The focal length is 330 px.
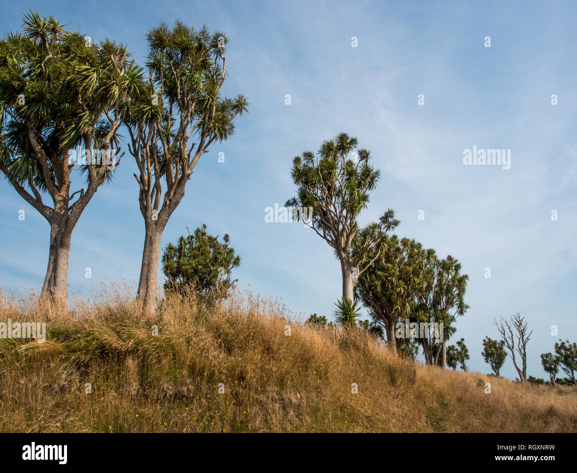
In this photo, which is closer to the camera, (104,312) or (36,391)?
(36,391)

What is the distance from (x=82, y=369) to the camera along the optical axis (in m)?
6.93

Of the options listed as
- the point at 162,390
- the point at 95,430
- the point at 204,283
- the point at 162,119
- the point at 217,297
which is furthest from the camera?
the point at 204,283

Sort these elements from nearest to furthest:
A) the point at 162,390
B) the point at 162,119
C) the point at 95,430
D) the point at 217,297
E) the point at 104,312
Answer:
1. the point at 95,430
2. the point at 162,390
3. the point at 104,312
4. the point at 217,297
5. the point at 162,119

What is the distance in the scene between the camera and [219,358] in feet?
25.1

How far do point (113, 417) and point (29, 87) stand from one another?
47.4 feet

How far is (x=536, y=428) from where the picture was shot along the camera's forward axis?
9828 mm

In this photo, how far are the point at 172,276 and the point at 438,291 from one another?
78.1 ft

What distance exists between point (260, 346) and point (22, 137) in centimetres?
1446

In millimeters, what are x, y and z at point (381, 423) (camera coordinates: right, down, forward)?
(1971, 3952, 7066)

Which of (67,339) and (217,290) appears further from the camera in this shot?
(217,290)

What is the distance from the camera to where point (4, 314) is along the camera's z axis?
8.37 meters

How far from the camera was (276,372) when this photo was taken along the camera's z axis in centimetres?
773

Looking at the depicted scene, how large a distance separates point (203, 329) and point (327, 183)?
15738 millimetres

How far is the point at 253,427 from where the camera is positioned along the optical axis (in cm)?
625

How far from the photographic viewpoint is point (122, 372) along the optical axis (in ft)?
22.5

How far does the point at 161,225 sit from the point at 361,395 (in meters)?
10.8

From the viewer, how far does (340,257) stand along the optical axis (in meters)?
22.1

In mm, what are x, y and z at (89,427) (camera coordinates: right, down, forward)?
(-3396, 3264, 5727)

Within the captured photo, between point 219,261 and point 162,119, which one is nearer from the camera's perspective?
point 162,119

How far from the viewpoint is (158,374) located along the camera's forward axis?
7031mm

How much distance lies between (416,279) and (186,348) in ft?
76.6
